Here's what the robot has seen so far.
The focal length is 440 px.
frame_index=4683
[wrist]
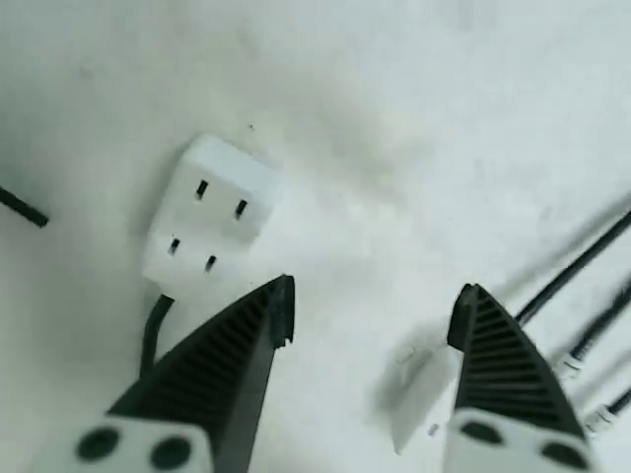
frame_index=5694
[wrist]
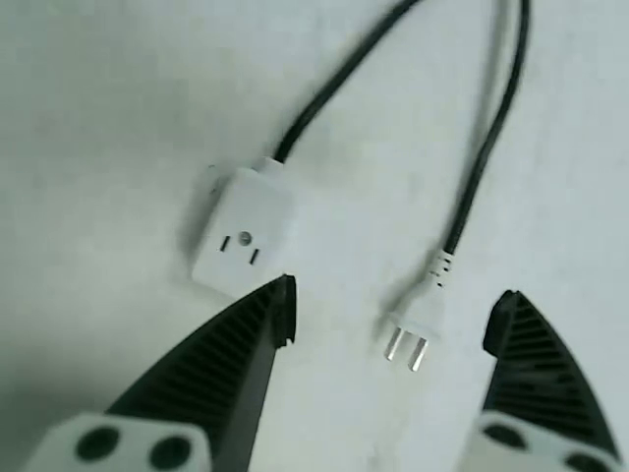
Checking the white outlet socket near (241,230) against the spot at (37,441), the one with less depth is the white outlet socket near (241,230).
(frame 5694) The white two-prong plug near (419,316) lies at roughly 18.8 cm from the camera.
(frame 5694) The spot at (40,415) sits 19.4 cm from the camera.
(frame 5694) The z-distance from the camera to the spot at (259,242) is 16.8 cm.
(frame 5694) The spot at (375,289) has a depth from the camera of 19.6 cm.
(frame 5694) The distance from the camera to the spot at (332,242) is 19.1 cm.
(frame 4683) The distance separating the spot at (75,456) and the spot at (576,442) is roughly 8.0 cm.
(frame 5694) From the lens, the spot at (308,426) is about 20.6 cm away.
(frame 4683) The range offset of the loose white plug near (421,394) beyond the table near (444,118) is 3.7 cm.
